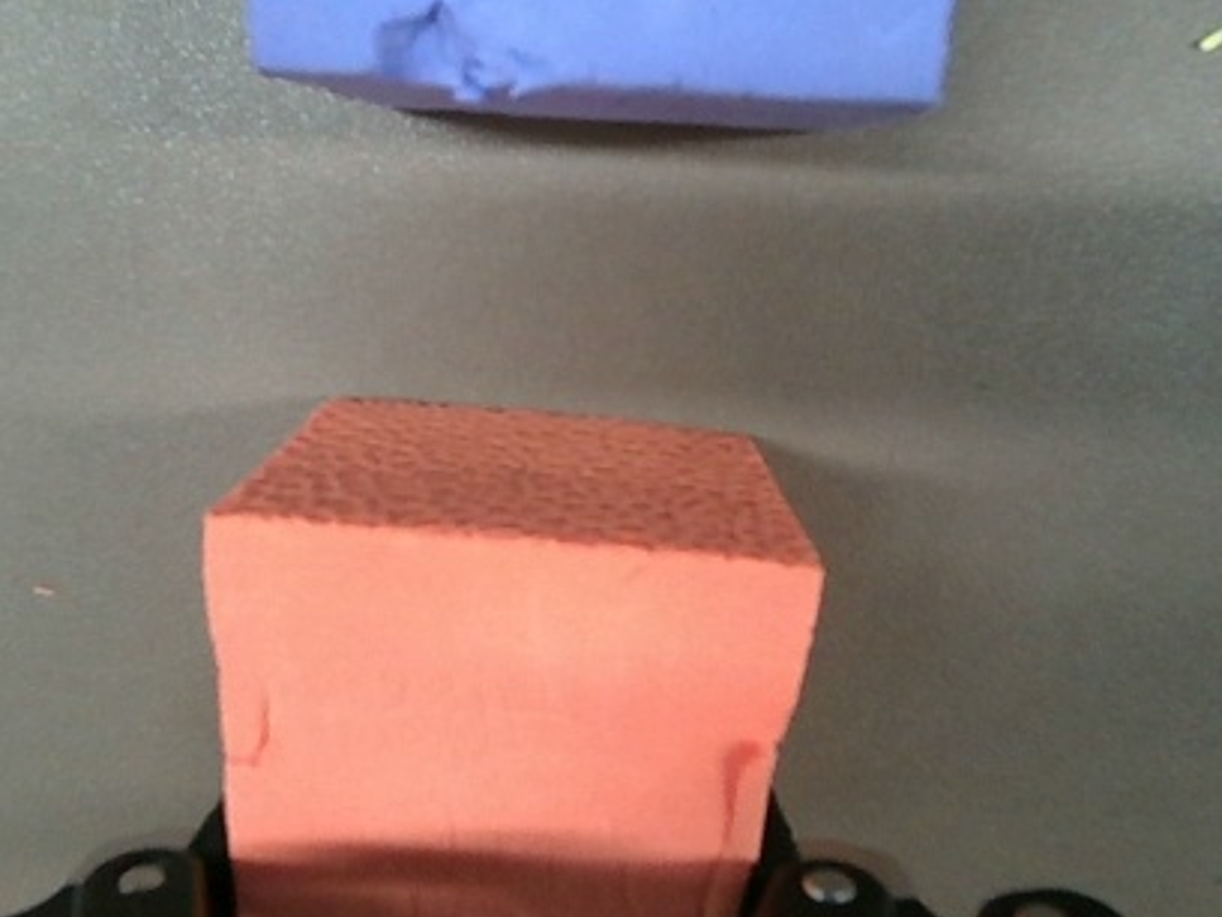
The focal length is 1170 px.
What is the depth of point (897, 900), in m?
0.119
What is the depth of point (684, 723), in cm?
11.6
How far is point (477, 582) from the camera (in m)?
0.112
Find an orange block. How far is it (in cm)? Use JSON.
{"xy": [510, 633], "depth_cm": 11.3}
